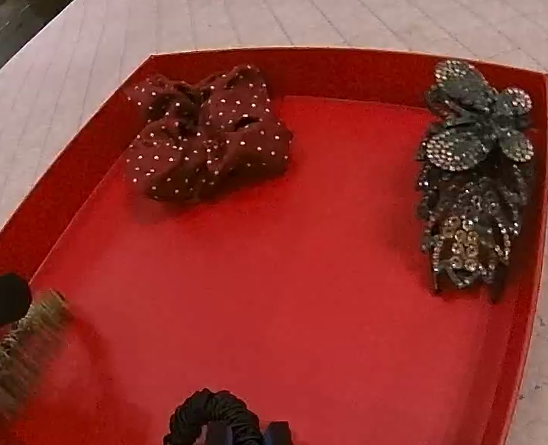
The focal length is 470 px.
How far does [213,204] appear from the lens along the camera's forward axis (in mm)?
224

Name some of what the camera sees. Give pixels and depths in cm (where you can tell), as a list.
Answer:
- jewelled flower clip (474, 176): 15.4 cm
- black coiled hair tie (207, 420)
- red tray (325, 321): 17.0 cm
- dark red dotted scrunchie (211, 142): 22.1 cm

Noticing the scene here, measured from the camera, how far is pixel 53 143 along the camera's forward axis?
1.096 ft

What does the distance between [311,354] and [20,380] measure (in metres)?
0.13

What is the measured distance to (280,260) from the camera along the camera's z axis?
0.632 ft

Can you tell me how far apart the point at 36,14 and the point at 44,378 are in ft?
3.33

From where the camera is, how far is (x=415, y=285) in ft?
0.56

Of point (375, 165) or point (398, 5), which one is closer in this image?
point (375, 165)

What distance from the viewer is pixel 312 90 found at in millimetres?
258

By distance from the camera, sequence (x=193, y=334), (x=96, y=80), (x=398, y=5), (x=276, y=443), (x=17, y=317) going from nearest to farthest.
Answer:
(x=276, y=443), (x=17, y=317), (x=193, y=334), (x=398, y=5), (x=96, y=80)

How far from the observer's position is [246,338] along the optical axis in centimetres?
17.3

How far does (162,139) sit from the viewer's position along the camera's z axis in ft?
0.77

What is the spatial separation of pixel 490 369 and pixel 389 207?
82mm

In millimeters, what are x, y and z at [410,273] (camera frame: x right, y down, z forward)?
(52, 18, 174)

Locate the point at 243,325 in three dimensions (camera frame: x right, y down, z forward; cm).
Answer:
(-1.2, 4.0, 17.7)

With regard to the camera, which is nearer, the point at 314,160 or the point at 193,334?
the point at 193,334

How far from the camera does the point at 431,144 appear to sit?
0.502 ft

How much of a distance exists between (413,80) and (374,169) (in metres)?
0.06
